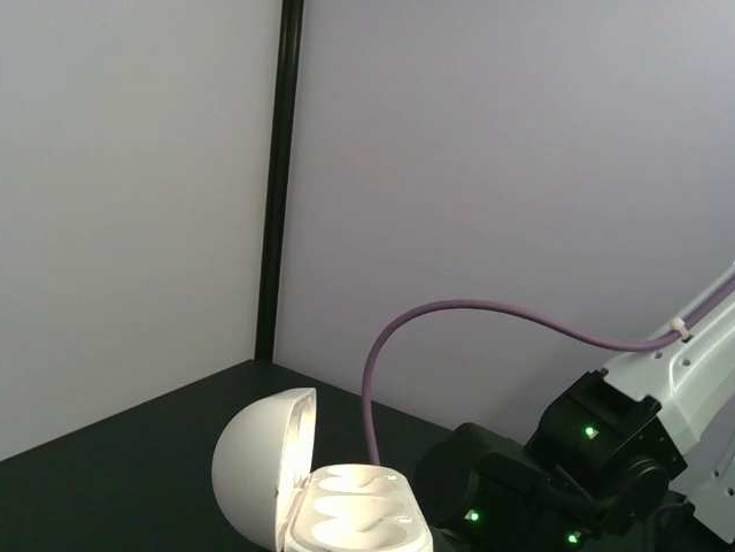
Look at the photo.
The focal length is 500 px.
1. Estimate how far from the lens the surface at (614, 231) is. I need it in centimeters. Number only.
72.8
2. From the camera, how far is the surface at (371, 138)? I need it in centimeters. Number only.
88.7
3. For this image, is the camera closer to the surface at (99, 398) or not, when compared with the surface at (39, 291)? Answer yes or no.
no
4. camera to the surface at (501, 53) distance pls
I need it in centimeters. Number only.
76.5
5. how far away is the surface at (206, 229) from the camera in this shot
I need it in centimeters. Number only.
86.0
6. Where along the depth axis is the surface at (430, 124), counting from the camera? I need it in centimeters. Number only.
83.4
